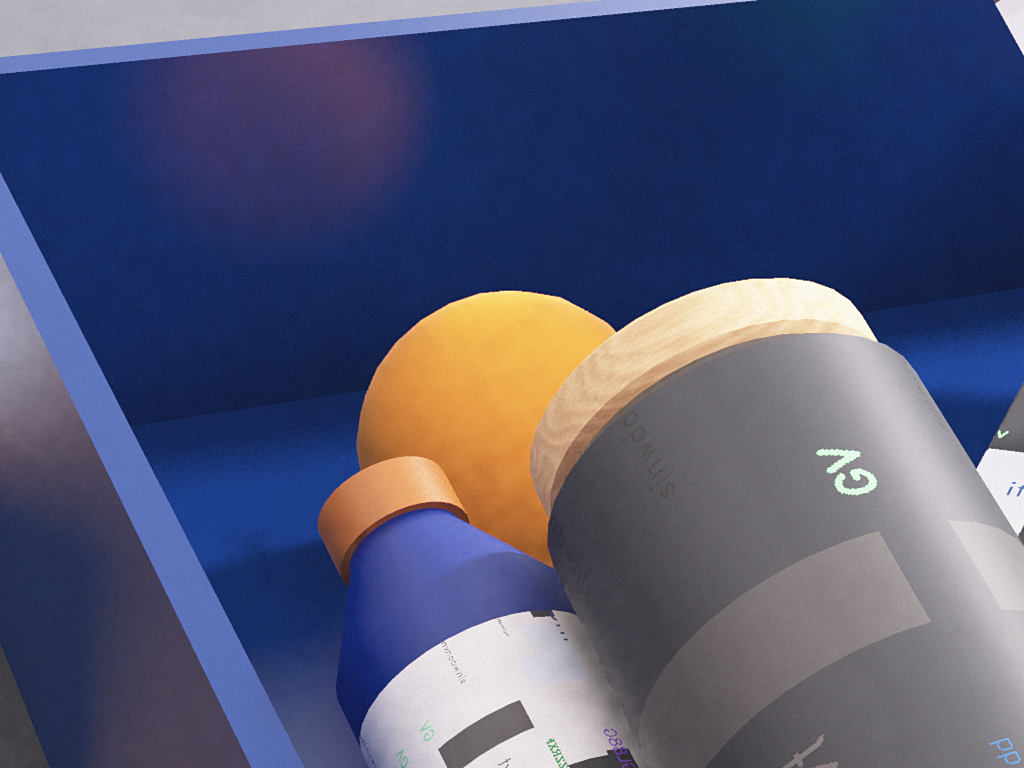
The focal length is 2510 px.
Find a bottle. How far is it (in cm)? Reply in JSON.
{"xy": [459, 638], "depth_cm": 49.1}
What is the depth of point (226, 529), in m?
0.683
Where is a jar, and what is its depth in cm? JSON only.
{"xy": [782, 542], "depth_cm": 43.8}
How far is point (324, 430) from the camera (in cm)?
72.6
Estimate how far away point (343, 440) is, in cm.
72.3
